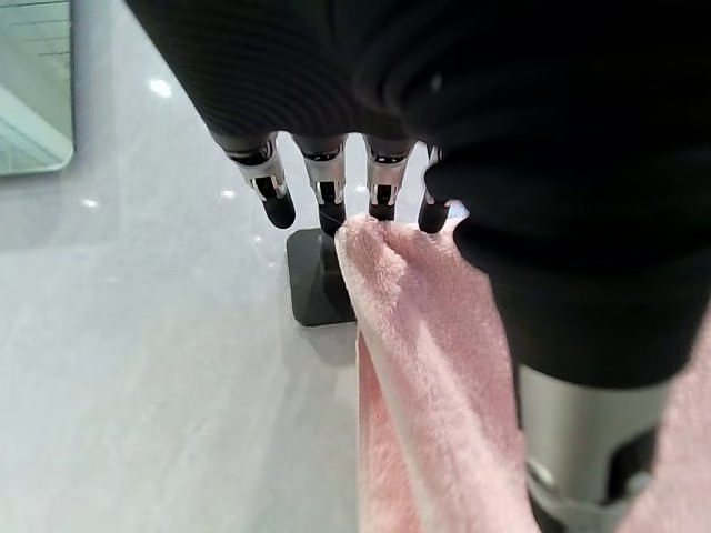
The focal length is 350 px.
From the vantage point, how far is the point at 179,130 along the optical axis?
0.845ft

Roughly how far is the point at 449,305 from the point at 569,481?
6.05 inches

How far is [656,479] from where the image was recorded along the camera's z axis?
0.641ft

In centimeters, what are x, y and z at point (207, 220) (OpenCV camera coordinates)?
(-11.1, -4.7, 24.9)

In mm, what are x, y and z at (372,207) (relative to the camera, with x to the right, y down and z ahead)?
(5, -43, 186)

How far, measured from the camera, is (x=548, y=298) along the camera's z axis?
2.01 inches

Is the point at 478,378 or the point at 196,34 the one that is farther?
the point at 478,378

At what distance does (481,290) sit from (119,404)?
24.0 centimetres

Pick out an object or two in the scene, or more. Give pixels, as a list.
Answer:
- cloth (412, 365)

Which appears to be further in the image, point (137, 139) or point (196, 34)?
point (137, 139)

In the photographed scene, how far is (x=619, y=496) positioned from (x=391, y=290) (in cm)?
15.1

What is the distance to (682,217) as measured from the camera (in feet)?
0.140

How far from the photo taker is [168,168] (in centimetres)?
25.3

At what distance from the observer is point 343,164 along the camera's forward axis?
6.49 inches

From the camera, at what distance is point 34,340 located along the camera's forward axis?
0.227 m

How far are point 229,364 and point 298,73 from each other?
20.2 cm

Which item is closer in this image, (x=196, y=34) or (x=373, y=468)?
(x=196, y=34)

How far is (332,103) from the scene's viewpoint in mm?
77
